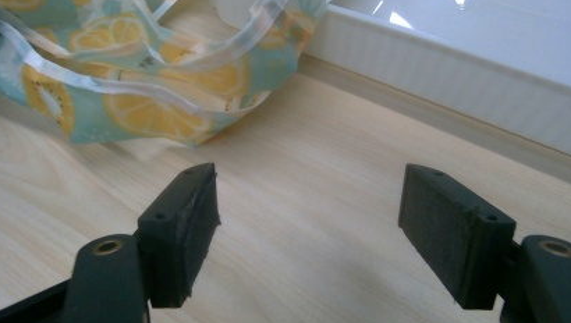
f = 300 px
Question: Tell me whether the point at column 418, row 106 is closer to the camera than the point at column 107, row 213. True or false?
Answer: false

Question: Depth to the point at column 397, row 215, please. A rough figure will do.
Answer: That's 14 cm.

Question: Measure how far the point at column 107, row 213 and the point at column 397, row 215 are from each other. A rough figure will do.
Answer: That's roughly 14 cm.

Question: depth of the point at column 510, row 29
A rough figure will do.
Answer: The depth is 21 cm.

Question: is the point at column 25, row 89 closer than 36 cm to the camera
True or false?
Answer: true

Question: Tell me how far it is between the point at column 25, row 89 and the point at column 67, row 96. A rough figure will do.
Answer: ~3 cm

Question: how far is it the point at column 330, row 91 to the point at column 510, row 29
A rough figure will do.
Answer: Approximately 14 cm.

